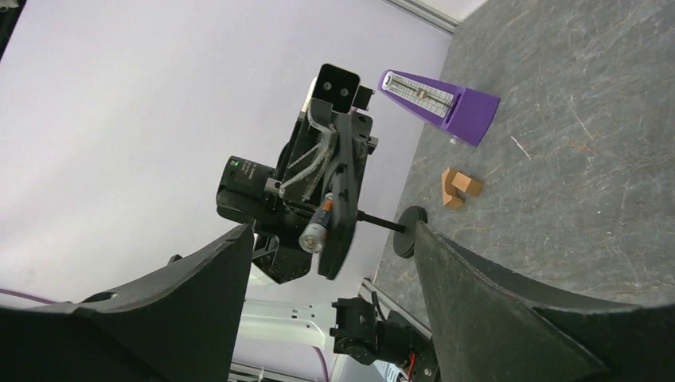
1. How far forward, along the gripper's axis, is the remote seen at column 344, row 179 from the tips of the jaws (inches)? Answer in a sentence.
The forward offset of the remote seen at column 344, row 179 from the gripper's fingertips along the approach axis is 1.6 inches.
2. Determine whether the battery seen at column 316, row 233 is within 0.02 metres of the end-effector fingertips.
Yes
